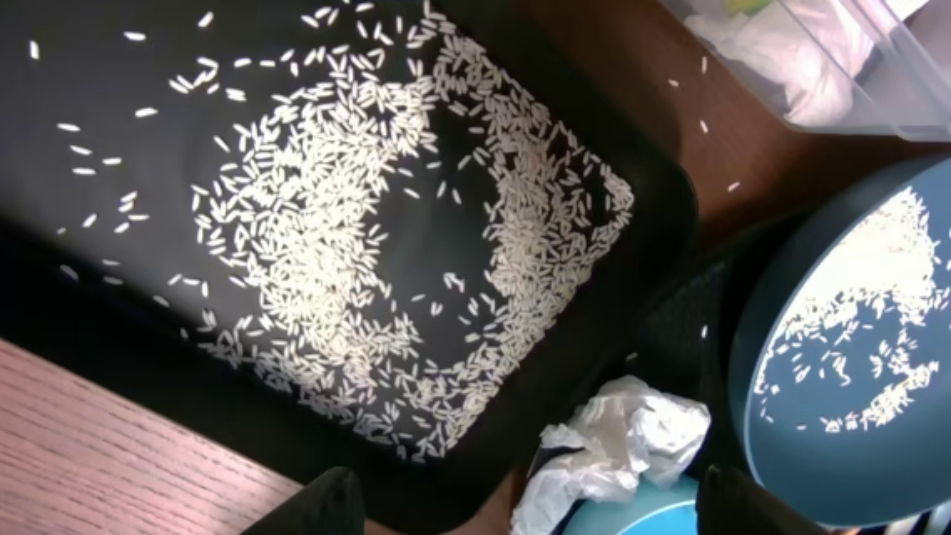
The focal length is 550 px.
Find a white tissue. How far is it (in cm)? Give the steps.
Position in the image: (637, 428)
Edge pixels: (529, 483), (702, 405)
Span in the image = √((702 - 529)² + (483 - 405)²) = 190 px
Real span ≈ 8.9 cm
Distance = focal length × real span / span in the image = 550 × 8.9 / 190 = 25.8 cm
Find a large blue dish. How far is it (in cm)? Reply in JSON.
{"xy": [859, 477], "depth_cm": 30.4}
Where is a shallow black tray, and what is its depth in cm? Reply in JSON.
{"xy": [96, 326], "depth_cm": 19.9}
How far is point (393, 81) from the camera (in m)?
0.210
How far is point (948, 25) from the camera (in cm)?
22.7
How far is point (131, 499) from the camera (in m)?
0.231
